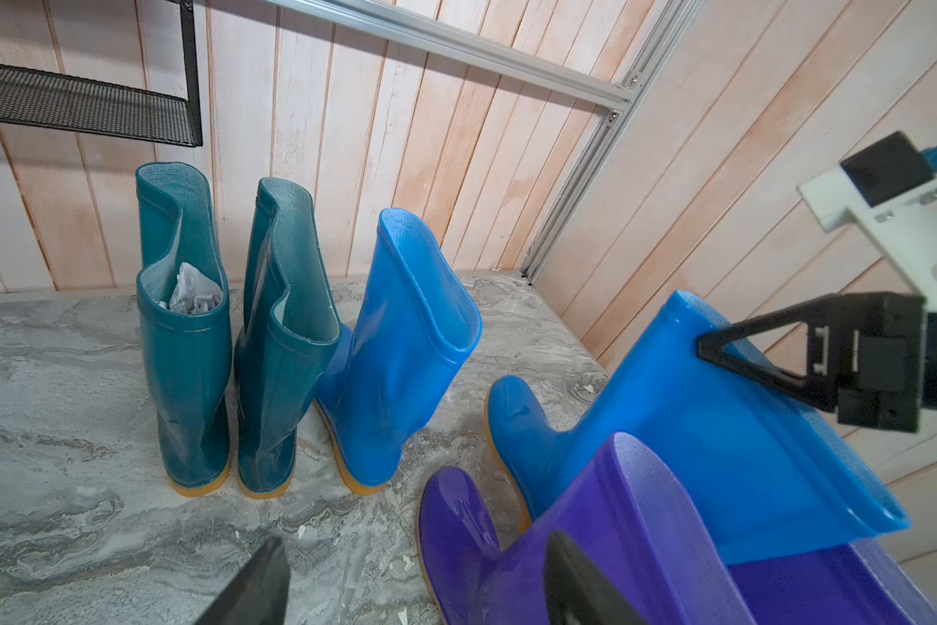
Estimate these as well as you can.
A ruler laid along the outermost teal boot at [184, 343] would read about 287 mm.
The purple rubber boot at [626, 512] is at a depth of 215 mm.
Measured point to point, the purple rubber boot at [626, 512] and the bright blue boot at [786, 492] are 130 mm apart.
